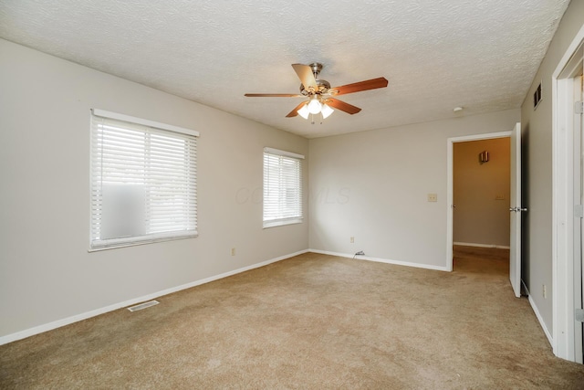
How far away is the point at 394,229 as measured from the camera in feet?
16.1

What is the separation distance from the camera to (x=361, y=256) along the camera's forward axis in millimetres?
5258

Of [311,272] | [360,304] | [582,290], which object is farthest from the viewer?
[311,272]

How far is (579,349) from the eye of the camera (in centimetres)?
195

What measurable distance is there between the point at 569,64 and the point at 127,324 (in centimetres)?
404

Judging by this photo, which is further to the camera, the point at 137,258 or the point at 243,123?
the point at 243,123

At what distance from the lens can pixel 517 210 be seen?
3109mm

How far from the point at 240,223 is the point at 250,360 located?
254 cm

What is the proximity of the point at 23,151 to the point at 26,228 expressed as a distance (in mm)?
663

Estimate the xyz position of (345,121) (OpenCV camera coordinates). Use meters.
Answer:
(0.88, -1.22, 4.56)

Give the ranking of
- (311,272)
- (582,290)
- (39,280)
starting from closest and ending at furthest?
1. (582,290)
2. (39,280)
3. (311,272)

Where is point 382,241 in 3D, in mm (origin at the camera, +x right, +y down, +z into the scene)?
(1655, 848, 5035)

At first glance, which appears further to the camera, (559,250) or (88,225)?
(88,225)

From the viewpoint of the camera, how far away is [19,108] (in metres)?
2.35

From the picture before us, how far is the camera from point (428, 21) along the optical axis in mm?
2004

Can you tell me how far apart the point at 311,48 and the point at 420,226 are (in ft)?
11.6

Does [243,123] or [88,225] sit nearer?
[88,225]

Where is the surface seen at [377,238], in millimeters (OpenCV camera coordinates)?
(1573, 808, 5094)

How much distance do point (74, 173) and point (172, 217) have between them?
44.8 inches

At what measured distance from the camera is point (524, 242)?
353 centimetres

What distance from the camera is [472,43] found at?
2.29 meters

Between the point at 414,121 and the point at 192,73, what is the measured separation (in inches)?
138

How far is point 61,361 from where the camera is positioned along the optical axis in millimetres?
1998
